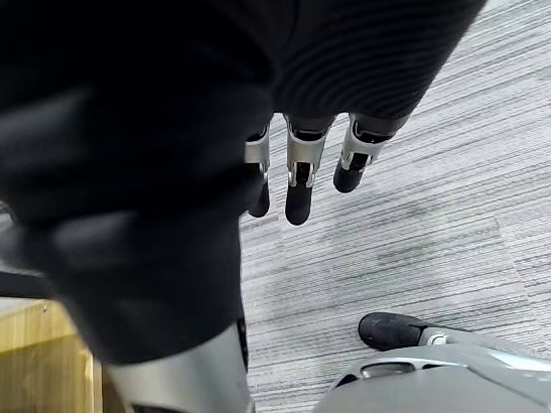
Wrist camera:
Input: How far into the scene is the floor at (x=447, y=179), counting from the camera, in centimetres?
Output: The depth is 52 cm.
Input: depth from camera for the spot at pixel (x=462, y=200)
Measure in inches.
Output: Close to 20 in.
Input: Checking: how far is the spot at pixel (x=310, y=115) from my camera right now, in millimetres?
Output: 89 mm from the camera.
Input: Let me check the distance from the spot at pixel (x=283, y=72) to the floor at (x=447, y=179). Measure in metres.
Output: Best guess: 0.54 m.
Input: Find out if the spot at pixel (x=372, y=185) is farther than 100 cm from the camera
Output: No
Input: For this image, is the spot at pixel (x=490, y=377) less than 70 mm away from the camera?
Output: No
